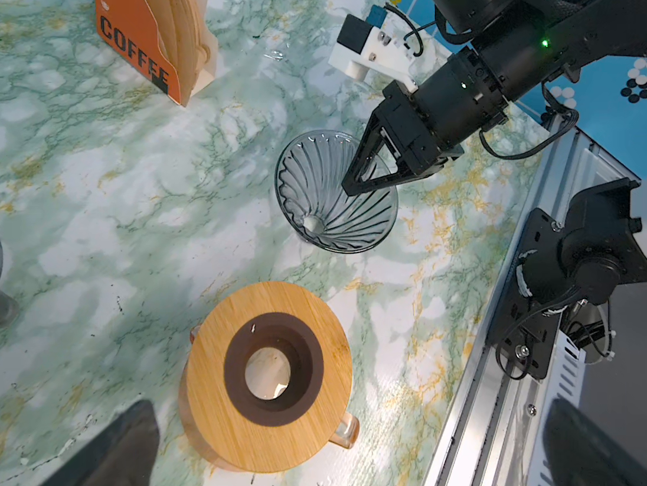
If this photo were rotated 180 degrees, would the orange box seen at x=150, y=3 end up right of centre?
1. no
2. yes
2

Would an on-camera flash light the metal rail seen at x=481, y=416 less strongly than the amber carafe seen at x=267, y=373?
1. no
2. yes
2

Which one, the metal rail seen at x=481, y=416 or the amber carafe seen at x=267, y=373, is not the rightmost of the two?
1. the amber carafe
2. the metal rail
1

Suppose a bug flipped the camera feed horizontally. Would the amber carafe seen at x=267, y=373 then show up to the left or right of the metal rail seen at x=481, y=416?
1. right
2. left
1

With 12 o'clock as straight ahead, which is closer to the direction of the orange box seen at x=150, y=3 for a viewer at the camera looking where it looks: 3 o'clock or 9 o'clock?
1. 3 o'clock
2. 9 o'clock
2

